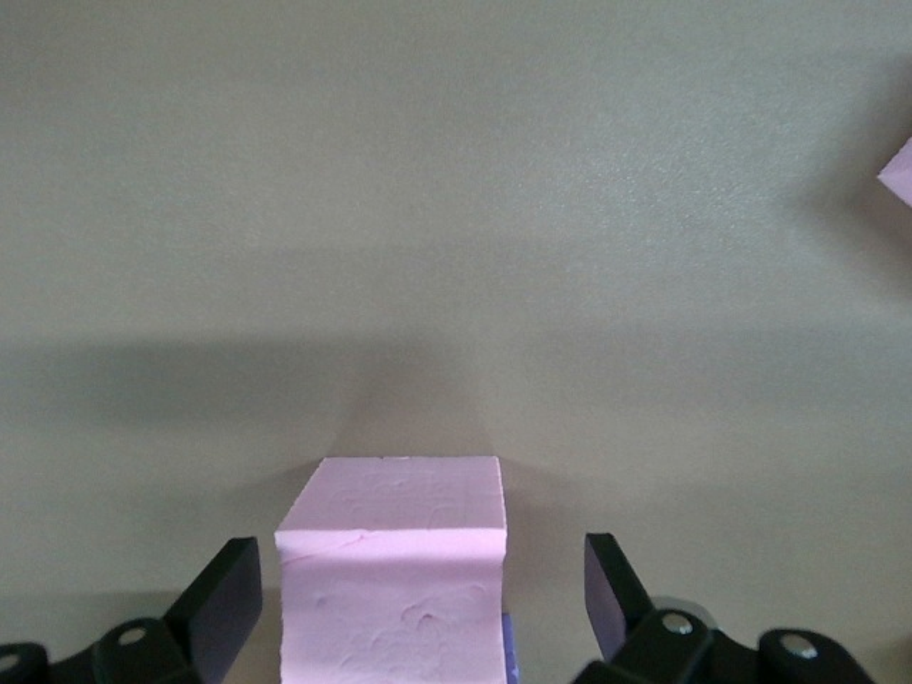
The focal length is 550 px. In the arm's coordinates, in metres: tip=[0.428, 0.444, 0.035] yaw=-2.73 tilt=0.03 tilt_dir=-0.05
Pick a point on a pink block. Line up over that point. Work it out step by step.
Pink block: at (391, 545)
Going straight down, the gripper lands at: (423, 544)
Error right in the picture ≈ -0.006 m
Error up in the picture ≈ 0.011 m
Picture right, in the arm's axes = (cos(yaw), sin(yaw)) = (cos(-2.73), sin(-2.73)) = (-0.916, -0.400)
Picture up, in the arm's axes = (-sin(yaw), cos(yaw)) = (0.400, -0.916)
Move = error right * picture right + error up * picture up = -0.006 * (-0.916, -0.400) + 0.011 * (0.400, -0.916) = (0.010, -0.008) m
New position = tip + move = (0.428, 0.444) + (0.010, -0.008) = (0.438, 0.436) m
Distance to move = sqrt(0.010^2 + (-0.008)^2) = 0.013 m
Lined up already (within 0.02 m)? 0.013 < 0.02, so yes
